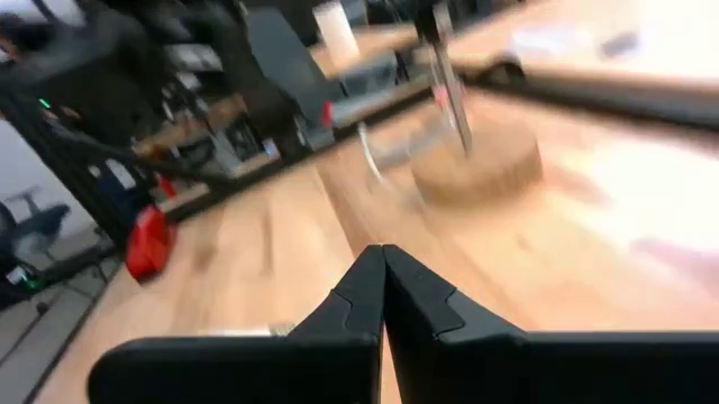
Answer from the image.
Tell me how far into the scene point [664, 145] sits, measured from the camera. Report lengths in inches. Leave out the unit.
13.3

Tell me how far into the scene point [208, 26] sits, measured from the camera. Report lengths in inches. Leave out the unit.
10.2

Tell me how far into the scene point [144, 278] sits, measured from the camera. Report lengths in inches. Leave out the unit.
21.1

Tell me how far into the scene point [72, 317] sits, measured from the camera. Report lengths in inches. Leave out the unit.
22.5

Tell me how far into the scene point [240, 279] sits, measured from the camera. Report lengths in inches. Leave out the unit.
17.3

